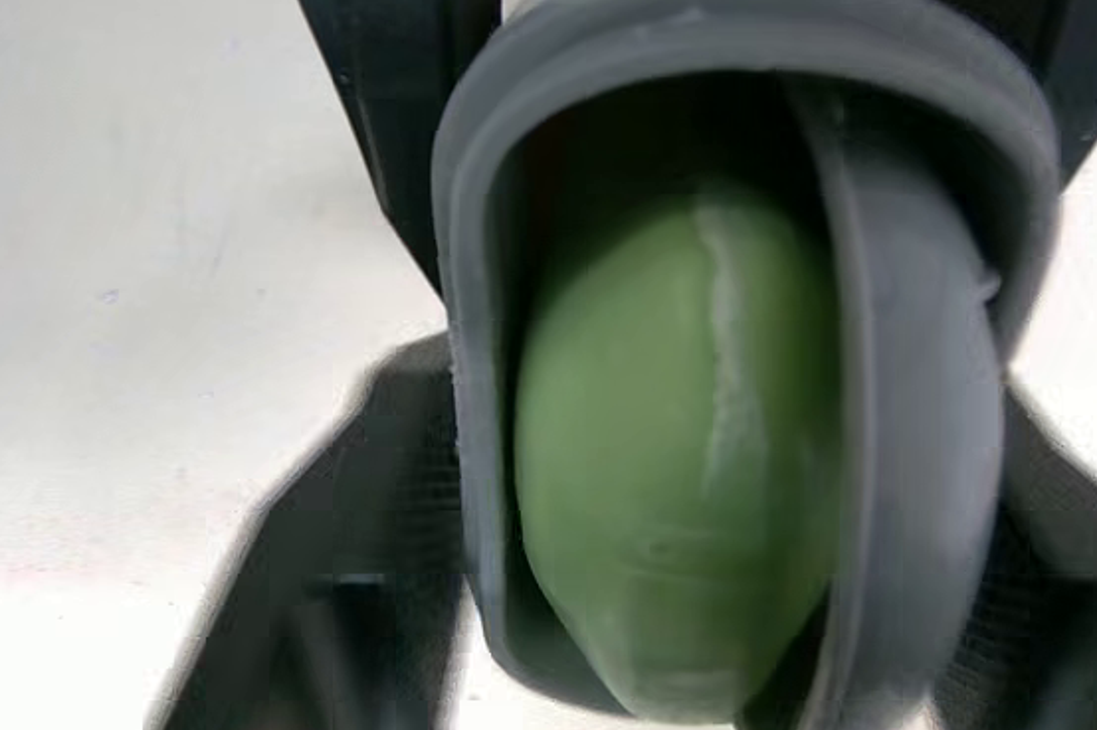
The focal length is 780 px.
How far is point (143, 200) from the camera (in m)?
0.132
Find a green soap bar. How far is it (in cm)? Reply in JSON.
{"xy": [680, 432], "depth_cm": 5.3}
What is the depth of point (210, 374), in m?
0.134
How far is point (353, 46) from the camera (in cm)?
6.0
